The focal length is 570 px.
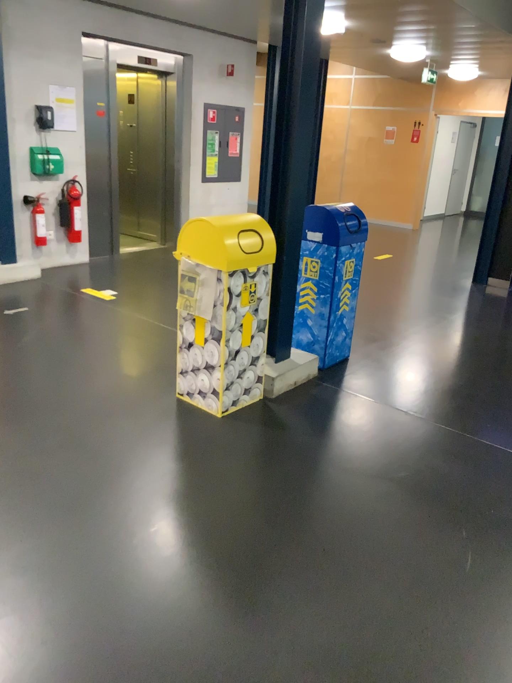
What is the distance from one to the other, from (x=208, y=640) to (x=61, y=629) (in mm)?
449

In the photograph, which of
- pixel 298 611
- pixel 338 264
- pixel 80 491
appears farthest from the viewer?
pixel 338 264

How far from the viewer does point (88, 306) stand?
4777mm

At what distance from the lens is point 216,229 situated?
2922 mm

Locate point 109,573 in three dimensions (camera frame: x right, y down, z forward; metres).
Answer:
(-0.50, 0.83, 1.98)

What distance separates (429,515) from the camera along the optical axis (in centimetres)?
242

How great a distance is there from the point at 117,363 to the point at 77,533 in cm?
168

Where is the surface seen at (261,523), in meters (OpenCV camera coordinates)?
(0.03, 0.76, 2.30)

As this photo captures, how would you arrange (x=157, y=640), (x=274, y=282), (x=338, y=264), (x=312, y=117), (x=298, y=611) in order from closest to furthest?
(x=157, y=640) → (x=298, y=611) → (x=312, y=117) → (x=274, y=282) → (x=338, y=264)

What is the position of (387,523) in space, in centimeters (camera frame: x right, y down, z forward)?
(54, 78, 235)

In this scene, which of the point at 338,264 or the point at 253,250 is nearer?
the point at 253,250

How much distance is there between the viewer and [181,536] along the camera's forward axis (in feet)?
7.19

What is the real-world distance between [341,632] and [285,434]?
49.3 inches

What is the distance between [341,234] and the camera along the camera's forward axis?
12.0 ft

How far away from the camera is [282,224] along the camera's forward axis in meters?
3.37

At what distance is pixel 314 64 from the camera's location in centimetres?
305

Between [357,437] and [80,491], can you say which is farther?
[357,437]

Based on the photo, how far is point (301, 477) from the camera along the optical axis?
262 centimetres

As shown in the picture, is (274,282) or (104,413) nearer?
(104,413)

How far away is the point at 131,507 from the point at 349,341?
2251 mm

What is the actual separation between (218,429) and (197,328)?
549 millimetres

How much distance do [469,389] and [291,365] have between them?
1159mm

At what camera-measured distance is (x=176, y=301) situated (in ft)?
10.5
